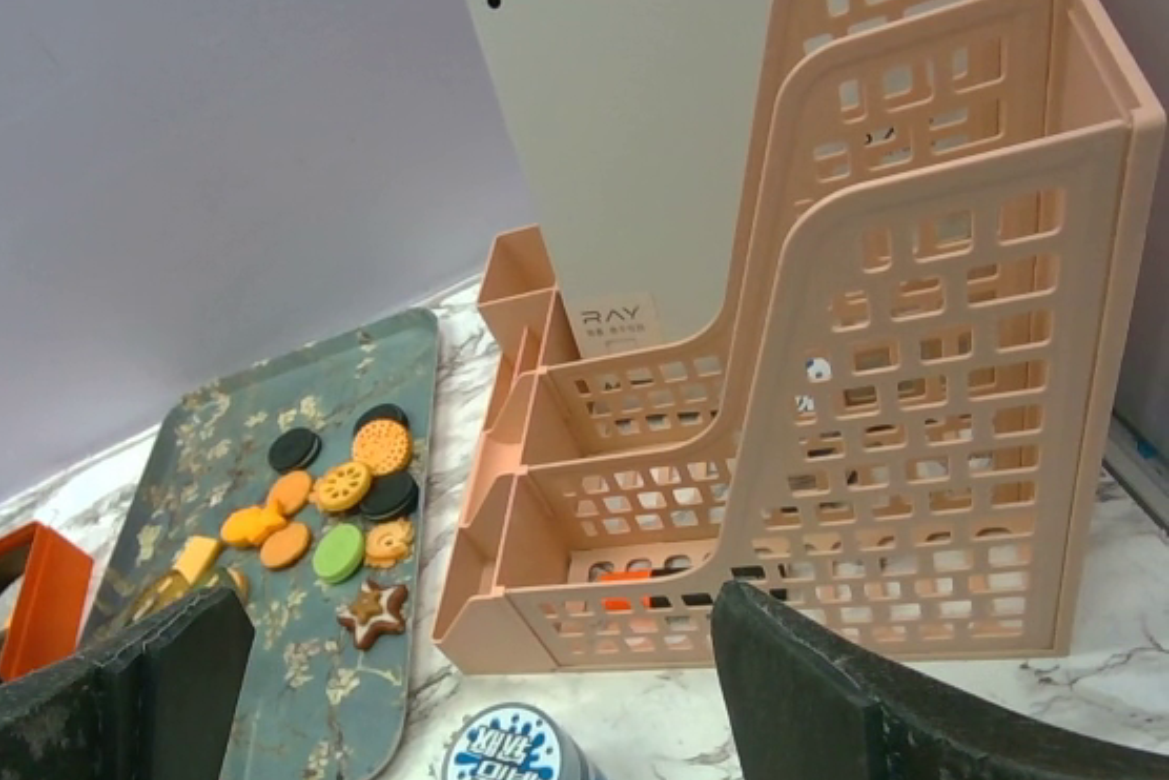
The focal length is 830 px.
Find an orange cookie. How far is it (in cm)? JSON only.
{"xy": [343, 486], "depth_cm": 61.8}
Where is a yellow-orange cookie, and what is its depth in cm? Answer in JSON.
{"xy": [381, 444], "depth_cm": 63.9}
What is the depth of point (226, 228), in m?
0.715
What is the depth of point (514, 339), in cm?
60.1
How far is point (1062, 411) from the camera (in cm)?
26.1
